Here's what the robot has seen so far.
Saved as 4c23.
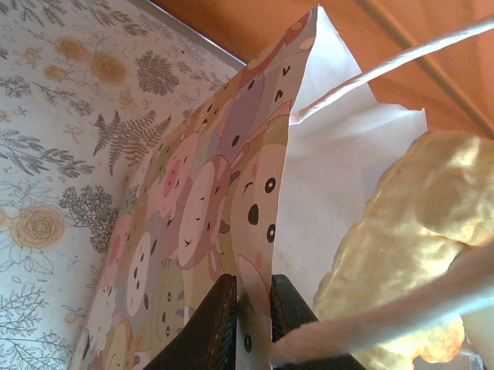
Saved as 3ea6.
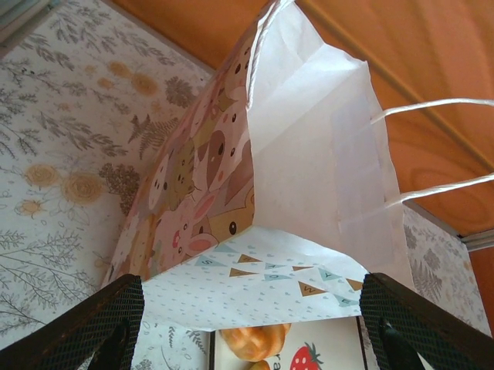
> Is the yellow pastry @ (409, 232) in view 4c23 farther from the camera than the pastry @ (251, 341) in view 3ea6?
No
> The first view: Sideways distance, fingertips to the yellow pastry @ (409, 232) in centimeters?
right 6
